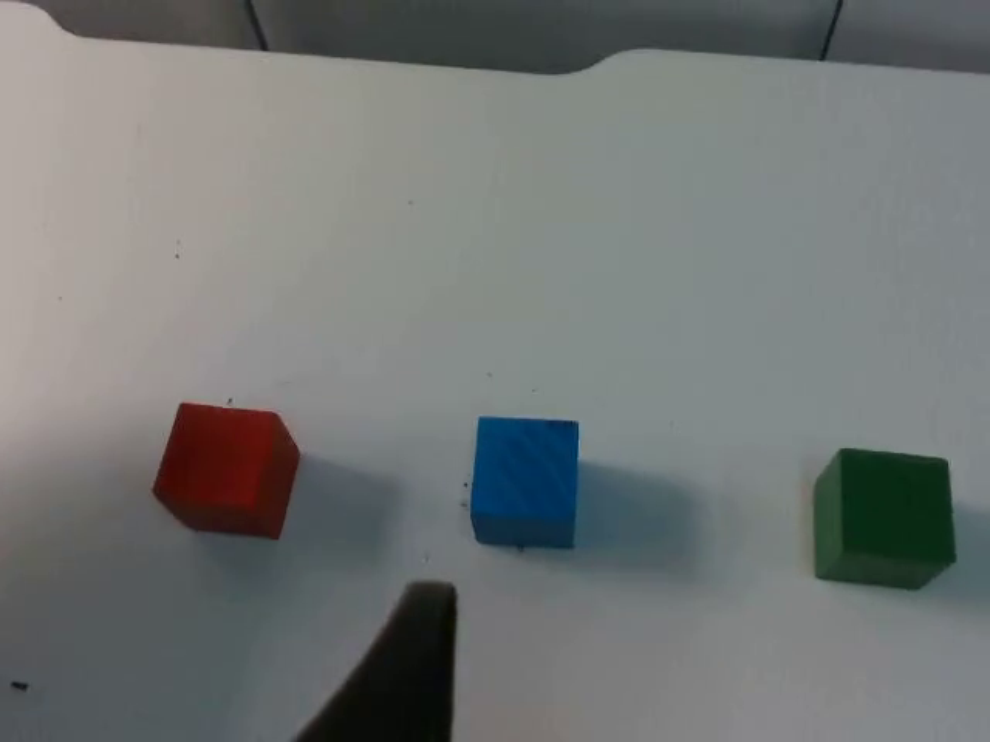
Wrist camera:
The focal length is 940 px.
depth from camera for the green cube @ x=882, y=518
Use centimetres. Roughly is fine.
~42 cm
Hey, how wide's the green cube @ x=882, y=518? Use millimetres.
~65 mm
